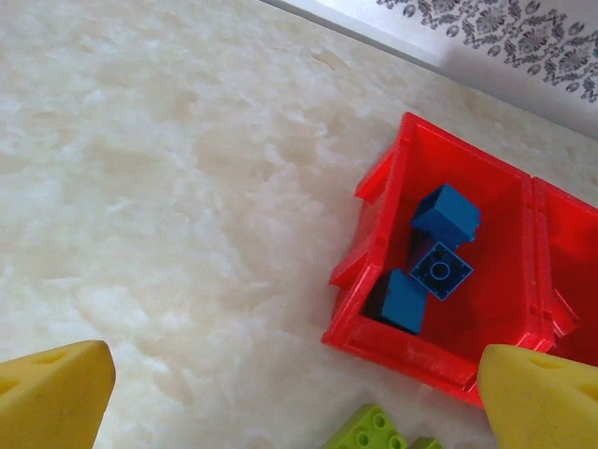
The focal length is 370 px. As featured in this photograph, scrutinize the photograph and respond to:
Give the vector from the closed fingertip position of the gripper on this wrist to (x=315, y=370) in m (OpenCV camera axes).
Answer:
(0.015, 0.066, 0.163)

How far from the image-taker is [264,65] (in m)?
0.380

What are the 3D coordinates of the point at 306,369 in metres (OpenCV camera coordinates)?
(0.010, 0.099, 0.256)

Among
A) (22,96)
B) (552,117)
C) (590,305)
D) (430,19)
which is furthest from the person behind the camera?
(552,117)

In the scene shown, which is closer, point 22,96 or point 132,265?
point 132,265

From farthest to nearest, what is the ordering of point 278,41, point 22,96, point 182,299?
point 278,41 → point 22,96 → point 182,299

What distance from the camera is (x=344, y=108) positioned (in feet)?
1.266

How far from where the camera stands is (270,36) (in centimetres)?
40.2

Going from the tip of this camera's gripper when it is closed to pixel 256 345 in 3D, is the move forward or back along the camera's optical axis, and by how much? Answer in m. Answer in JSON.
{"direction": "forward", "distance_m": 0.159}

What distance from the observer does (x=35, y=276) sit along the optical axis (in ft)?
0.761

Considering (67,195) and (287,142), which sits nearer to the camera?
(67,195)

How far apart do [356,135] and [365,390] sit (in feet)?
0.781

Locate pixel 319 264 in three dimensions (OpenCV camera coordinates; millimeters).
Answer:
(21, 29, 295)

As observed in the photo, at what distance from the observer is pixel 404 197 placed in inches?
13.71

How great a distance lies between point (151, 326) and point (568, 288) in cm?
36.5

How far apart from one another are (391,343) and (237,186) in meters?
0.169

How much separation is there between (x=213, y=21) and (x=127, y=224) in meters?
0.250

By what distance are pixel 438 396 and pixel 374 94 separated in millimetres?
307

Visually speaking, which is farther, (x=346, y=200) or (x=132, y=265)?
(x=346, y=200)

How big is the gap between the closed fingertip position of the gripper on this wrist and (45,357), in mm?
57

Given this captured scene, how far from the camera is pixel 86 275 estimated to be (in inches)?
9.49

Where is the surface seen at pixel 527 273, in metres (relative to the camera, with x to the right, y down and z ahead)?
(0.161, 0.032, 0.250)

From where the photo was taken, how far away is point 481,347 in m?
0.257

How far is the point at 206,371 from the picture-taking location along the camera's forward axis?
0.236m

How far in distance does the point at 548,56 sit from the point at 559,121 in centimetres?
10.6

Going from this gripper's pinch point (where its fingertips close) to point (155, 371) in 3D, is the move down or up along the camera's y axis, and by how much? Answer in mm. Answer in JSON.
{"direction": "down", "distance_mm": 56}

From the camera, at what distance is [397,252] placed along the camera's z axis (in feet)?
1.046
